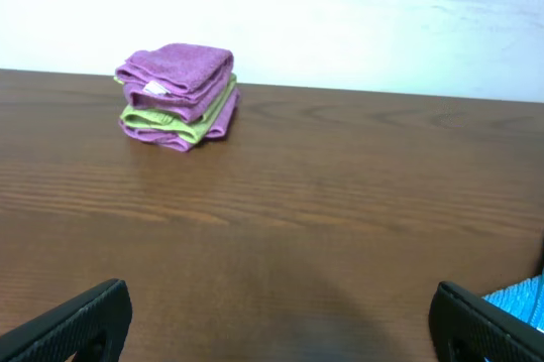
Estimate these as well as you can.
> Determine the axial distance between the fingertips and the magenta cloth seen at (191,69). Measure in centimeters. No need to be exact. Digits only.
34
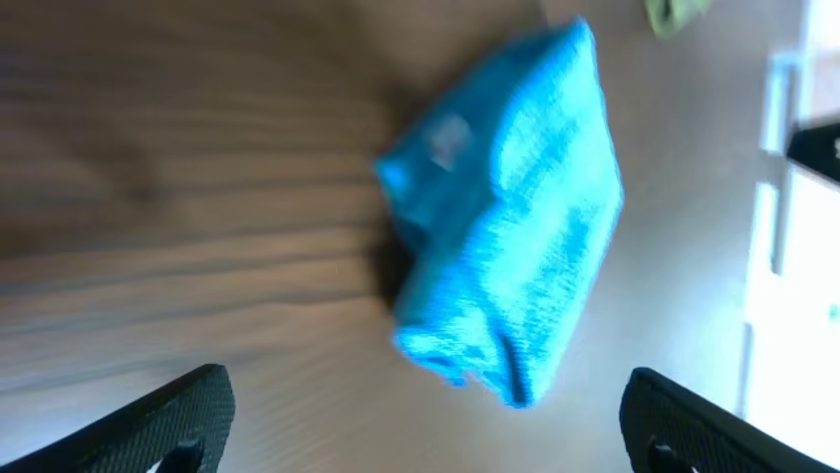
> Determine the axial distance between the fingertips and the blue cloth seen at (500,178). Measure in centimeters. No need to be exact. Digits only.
9
